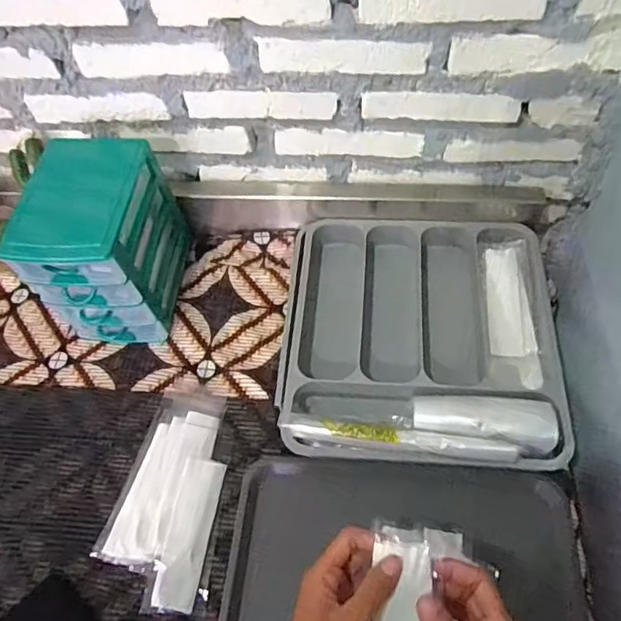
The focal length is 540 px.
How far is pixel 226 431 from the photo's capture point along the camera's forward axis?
0.687 m

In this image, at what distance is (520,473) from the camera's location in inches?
23.71

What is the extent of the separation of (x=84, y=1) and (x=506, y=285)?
0.614m

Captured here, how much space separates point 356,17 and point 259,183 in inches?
11.83

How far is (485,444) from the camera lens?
577 millimetres

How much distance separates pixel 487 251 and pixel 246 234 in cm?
36.1

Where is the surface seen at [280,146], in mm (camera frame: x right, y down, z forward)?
(-41, -230, 739)

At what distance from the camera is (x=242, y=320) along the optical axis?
782mm

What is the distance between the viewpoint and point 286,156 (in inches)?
29.70

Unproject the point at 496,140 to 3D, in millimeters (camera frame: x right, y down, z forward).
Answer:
(244, -223, 682)

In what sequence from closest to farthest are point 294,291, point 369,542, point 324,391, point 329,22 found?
1. point 369,542
2. point 329,22
3. point 324,391
4. point 294,291

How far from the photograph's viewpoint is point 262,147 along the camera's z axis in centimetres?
76.4

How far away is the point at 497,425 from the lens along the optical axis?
58.2cm

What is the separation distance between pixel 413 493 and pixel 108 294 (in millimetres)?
440

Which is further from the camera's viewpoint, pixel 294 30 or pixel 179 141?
pixel 179 141

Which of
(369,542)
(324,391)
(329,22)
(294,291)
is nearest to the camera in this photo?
(369,542)

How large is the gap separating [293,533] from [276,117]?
50.9 centimetres

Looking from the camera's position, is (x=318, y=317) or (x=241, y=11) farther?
(x=318, y=317)

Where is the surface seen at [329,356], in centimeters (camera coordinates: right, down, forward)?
(2.7, 6.1, 73.9)

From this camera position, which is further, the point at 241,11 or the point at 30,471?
the point at 30,471

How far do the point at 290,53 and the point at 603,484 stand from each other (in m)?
0.676

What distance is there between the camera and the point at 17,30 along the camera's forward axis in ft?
2.083

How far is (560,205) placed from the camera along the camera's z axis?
2.552 ft
